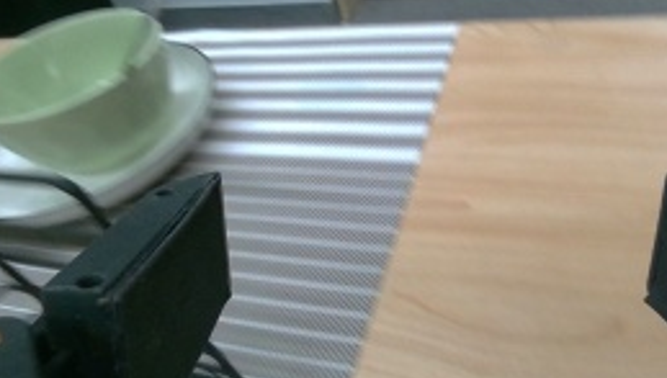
Query: Estimate how far from the lens point [284, 27] is.
Result: 1755 mm.
Query: What's the distance from my viewpoint to point [500, 181]?
Result: 294 mm.
Query: How far is point [500, 127] from where the picture was taken?
Result: 322 mm.
